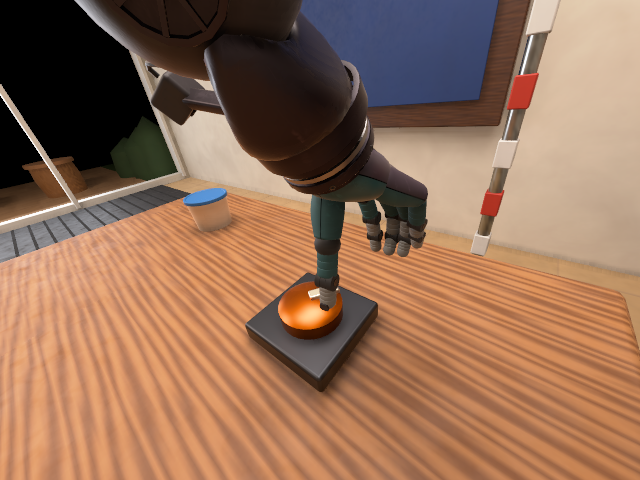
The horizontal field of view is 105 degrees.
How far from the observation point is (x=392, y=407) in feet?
0.867

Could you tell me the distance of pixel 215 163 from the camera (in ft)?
12.203

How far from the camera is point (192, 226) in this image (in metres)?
0.723

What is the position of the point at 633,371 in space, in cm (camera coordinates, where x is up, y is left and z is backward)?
(-14.5, -34.5, -27.0)

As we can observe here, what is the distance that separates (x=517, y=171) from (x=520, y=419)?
1.731 m

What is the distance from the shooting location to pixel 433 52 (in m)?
1.385

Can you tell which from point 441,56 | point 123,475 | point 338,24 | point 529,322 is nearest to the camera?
point 123,475

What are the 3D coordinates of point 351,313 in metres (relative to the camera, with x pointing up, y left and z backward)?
(-0.103, -0.044, -0.342)

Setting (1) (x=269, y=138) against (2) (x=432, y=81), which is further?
(2) (x=432, y=81)

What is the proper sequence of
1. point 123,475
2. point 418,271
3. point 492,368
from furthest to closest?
point 418,271
point 492,368
point 123,475

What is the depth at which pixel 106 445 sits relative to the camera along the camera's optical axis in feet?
0.860

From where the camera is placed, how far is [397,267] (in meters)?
0.464

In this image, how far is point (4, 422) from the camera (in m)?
0.294

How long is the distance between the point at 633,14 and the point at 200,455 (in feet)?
6.593

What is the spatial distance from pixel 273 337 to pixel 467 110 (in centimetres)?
168.9

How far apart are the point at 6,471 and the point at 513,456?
499 mm

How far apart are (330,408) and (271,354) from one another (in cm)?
10.5

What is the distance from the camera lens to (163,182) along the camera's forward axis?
418.0 cm

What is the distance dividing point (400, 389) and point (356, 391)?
50 millimetres

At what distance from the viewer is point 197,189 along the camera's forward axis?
377.8 cm

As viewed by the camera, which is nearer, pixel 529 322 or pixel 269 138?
pixel 269 138

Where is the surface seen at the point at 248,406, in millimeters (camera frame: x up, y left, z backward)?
(-191, 82, -281)
